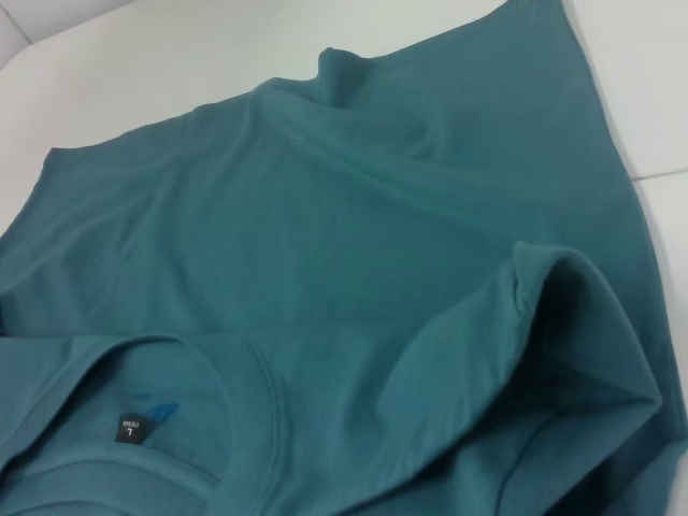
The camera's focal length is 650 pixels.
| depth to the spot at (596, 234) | 30.9 cm |
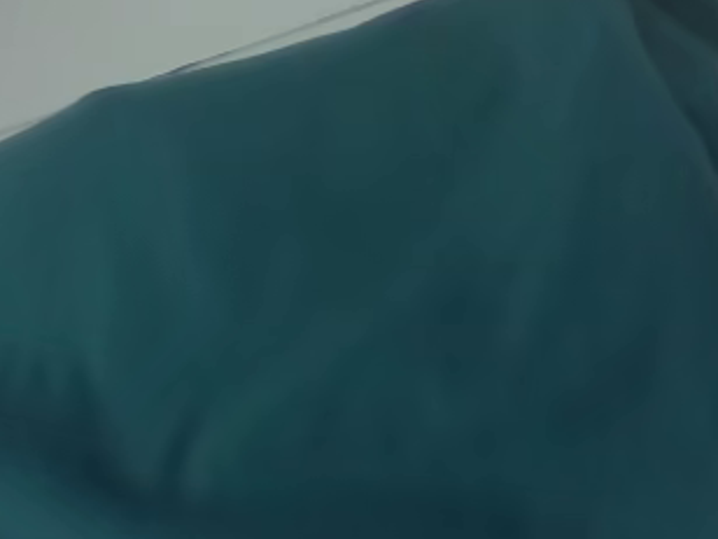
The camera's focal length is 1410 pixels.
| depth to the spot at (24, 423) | 34.1 cm |
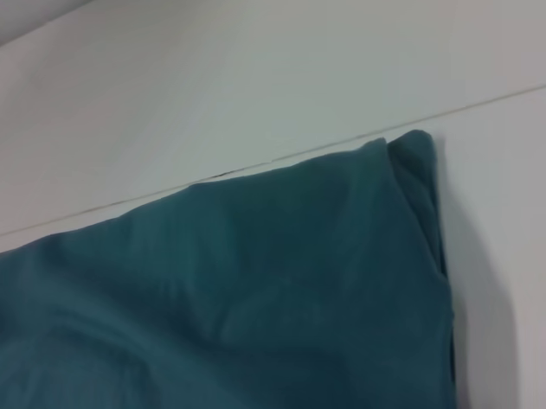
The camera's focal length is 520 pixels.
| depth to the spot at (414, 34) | 42.7 cm |
